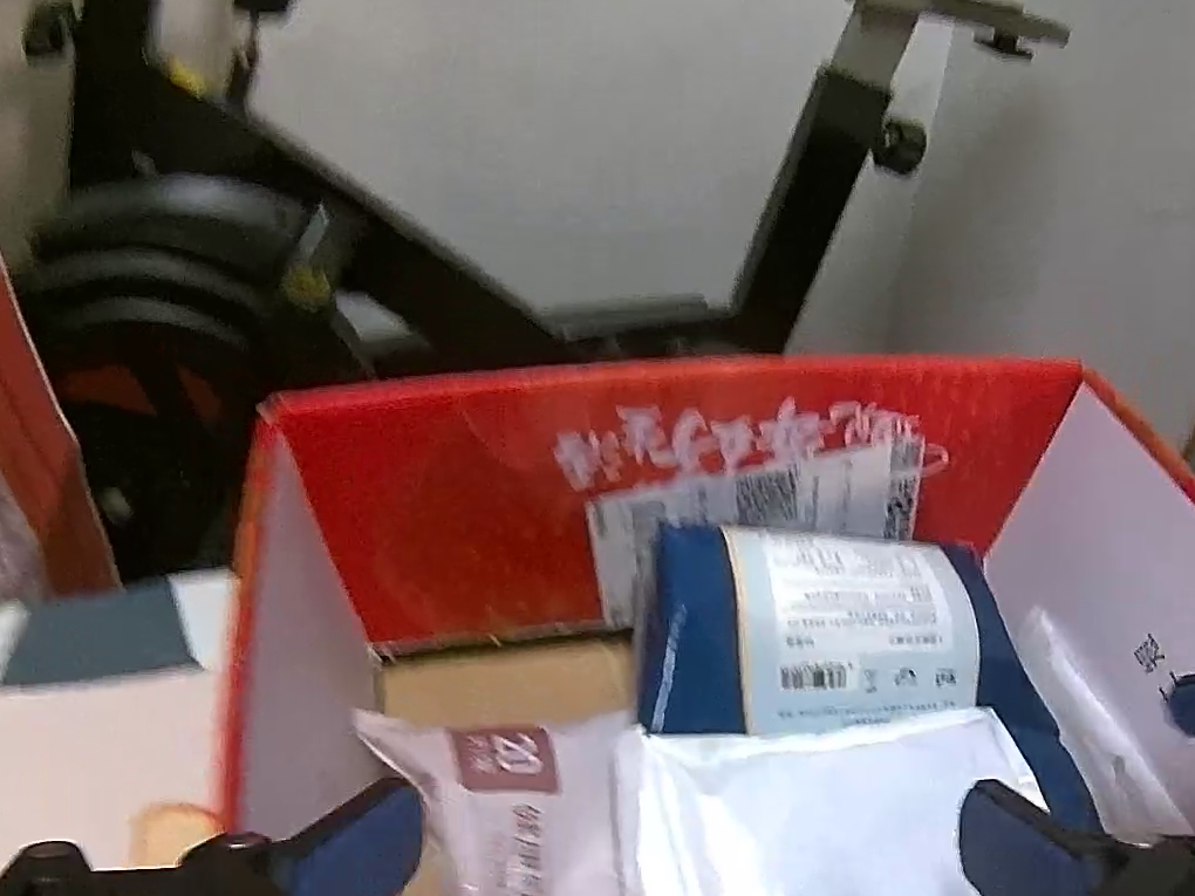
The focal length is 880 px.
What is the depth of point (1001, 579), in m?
0.366
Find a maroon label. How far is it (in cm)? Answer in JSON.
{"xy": [511, 758], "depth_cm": 24.8}
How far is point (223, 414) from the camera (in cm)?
65.2
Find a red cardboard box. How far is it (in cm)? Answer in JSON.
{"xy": [452, 515], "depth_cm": 28.7}
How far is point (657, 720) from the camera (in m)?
0.264
